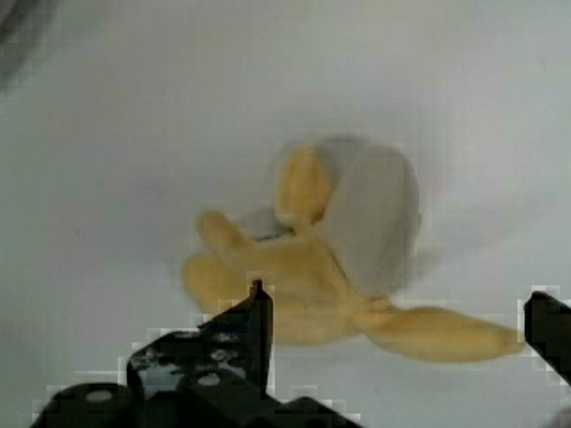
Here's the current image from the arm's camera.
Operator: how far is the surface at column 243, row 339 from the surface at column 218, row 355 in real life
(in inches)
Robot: About 0.3 in.
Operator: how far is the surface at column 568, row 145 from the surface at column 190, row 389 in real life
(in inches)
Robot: About 7.8 in.
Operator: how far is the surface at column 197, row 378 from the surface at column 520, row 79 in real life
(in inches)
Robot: About 7.7 in.
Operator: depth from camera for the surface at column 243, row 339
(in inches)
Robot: About 4.8 in.
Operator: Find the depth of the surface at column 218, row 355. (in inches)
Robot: About 4.5 in.
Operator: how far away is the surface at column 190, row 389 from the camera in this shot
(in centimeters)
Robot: About 9.8 cm.
